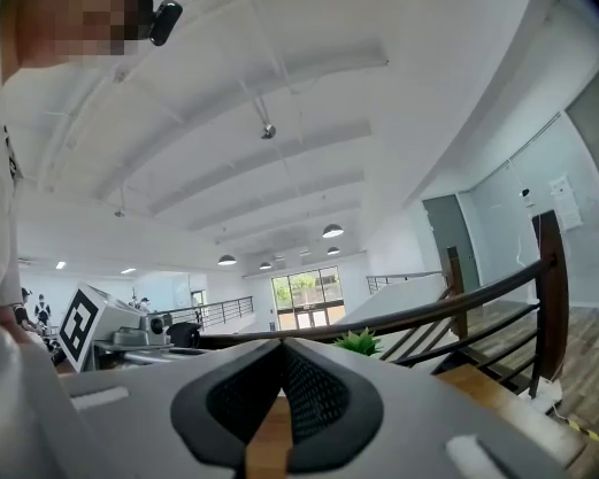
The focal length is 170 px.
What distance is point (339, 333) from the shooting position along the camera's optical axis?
2.370 feet

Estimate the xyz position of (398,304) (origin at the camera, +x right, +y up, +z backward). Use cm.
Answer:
(132.9, -84.4, -206.3)

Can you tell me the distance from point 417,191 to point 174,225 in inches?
252.31

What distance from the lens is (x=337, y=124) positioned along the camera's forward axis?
10.156 feet

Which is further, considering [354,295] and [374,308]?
[354,295]

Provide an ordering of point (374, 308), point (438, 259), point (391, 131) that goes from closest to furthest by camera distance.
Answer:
point (374, 308)
point (391, 131)
point (438, 259)

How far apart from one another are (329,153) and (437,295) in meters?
3.43

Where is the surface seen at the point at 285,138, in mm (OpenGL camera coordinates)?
(-247, 2028, -3238)

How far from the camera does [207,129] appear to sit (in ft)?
8.26

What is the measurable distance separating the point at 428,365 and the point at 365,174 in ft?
14.86

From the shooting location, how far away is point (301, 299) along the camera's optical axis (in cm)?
644.1

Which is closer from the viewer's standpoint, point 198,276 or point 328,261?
point 198,276

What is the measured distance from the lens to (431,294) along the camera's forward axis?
6.593 ft

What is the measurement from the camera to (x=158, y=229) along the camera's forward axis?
4.55 meters

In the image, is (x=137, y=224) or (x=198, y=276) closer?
(x=137, y=224)

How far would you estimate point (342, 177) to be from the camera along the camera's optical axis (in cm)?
472.3

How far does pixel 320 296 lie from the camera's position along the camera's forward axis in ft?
21.08

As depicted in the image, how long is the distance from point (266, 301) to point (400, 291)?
17.294 ft

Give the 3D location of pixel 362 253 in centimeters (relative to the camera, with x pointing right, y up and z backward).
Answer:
(251.0, -52.1, -670.5)

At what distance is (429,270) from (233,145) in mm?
4522

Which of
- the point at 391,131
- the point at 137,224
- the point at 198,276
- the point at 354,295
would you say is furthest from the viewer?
the point at 354,295

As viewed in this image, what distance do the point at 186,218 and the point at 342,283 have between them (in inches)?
235.27

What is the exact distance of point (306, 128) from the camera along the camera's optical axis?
10.084ft
